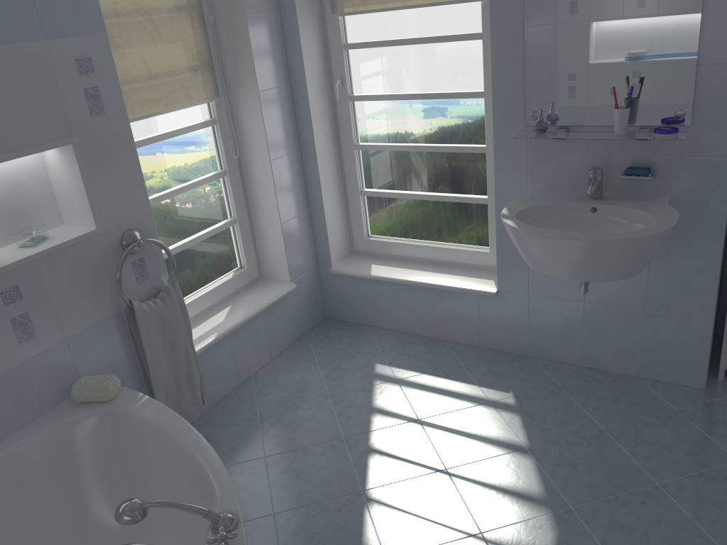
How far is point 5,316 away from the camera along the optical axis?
2.08 meters

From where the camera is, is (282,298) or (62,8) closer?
(62,8)

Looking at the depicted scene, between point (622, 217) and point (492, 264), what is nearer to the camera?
point (622, 217)

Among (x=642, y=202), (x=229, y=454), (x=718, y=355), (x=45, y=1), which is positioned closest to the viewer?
(x=45, y=1)

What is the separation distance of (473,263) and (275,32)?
1507 millimetres

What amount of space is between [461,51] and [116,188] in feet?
5.32

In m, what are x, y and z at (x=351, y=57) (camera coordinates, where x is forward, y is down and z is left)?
(3.18, -1.08, 0.06)

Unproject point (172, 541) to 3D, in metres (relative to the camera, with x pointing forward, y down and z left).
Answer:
(2.09, 0.89, 0.63)

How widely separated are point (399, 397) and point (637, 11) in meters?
1.82

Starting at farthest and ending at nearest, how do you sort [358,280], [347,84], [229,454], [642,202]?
[358,280] → [347,84] → [229,454] → [642,202]

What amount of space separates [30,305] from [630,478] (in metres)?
2.19

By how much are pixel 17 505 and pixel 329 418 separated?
123 centimetres

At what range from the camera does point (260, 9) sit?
9.61ft

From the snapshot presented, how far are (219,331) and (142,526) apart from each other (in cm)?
98

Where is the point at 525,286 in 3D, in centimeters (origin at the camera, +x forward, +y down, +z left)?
(294, 6, -75)

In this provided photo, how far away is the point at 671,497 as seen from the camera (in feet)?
7.08

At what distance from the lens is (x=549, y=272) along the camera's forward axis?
2.37m

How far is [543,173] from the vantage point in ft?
8.80

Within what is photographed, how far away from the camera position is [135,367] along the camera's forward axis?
2566 mm

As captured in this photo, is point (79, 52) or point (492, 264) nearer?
point (79, 52)

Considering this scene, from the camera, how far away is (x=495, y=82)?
264cm

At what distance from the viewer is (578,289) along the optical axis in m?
2.81

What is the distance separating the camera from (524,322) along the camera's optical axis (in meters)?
3.01
